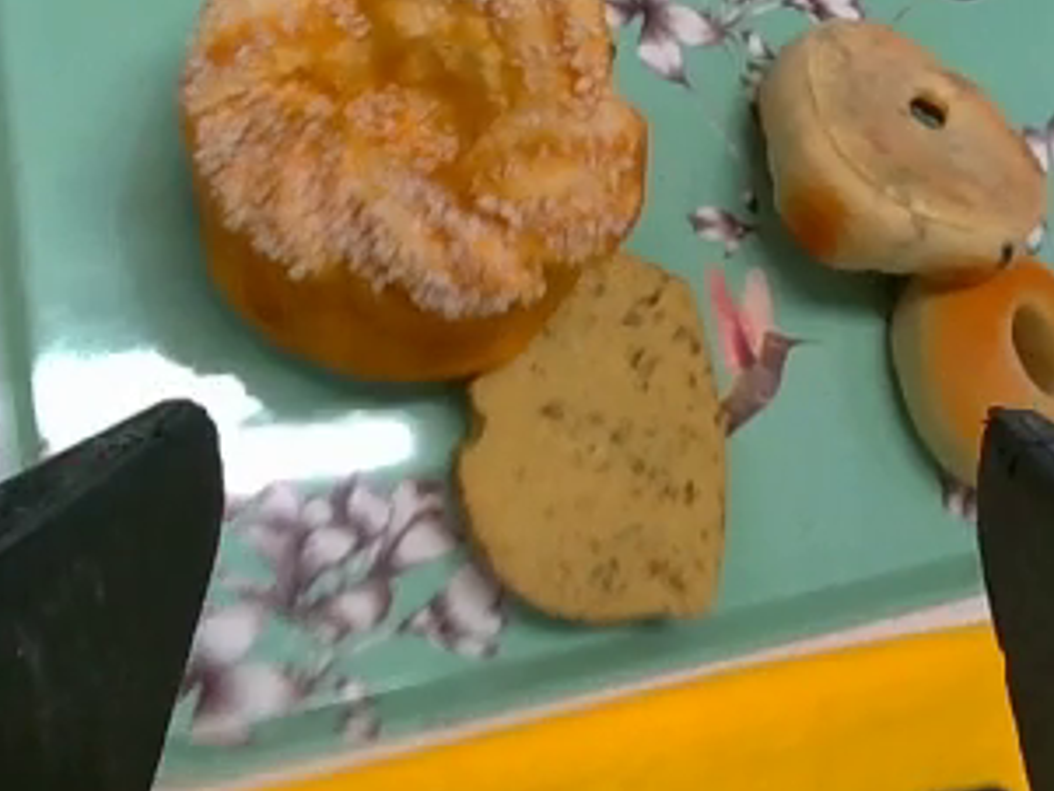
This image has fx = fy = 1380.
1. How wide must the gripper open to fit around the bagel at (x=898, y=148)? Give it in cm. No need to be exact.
11
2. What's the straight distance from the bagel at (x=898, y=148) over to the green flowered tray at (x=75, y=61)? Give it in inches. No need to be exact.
10
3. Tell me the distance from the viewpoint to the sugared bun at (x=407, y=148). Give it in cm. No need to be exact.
35
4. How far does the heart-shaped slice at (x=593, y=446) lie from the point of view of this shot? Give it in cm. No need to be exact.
42
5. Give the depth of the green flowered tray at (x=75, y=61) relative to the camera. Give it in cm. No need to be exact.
40
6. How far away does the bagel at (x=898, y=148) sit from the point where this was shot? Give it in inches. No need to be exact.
18
